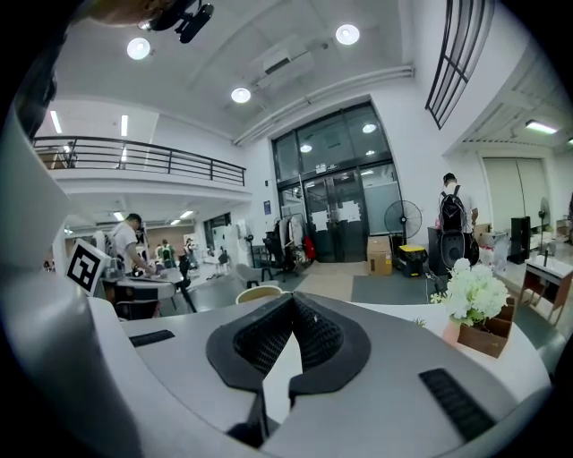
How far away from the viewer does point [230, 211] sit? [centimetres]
531.6 centimetres
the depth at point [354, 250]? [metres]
3.356 metres
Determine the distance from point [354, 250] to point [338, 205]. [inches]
49.7 inches
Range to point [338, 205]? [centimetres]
349.4 centimetres
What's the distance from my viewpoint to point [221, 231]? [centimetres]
520.2 centimetres
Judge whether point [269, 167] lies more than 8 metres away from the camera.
no
